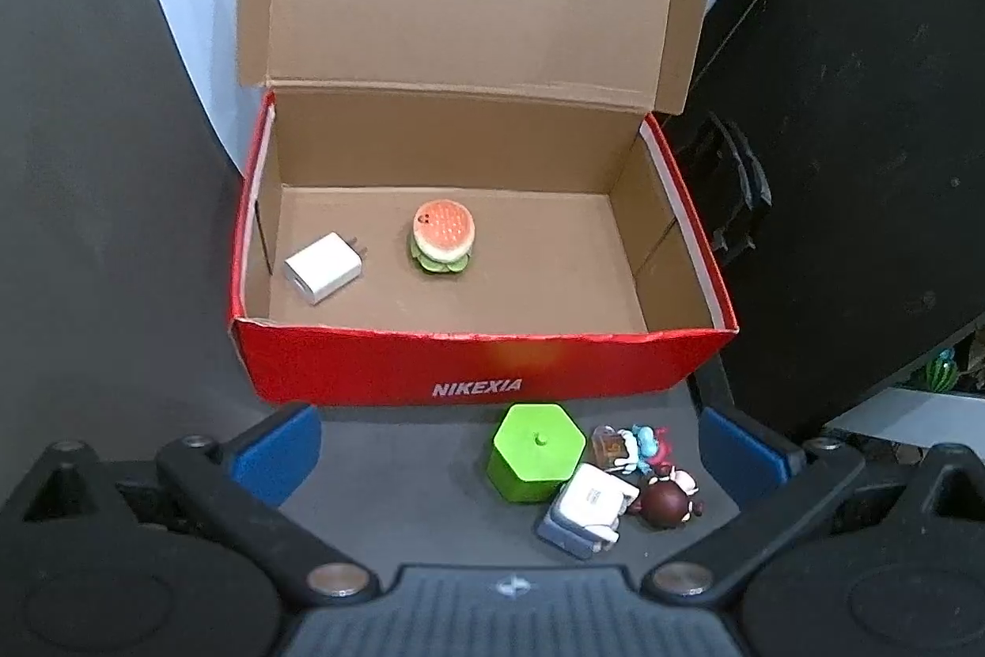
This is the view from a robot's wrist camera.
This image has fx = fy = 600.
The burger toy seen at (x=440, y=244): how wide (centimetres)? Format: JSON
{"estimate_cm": 4.8}
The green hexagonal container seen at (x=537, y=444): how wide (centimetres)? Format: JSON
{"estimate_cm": 5.1}
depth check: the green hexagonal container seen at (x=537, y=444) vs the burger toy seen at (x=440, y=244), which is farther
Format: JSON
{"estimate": "burger toy"}
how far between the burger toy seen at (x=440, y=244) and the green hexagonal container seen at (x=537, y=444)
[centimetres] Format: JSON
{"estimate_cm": 16.7}
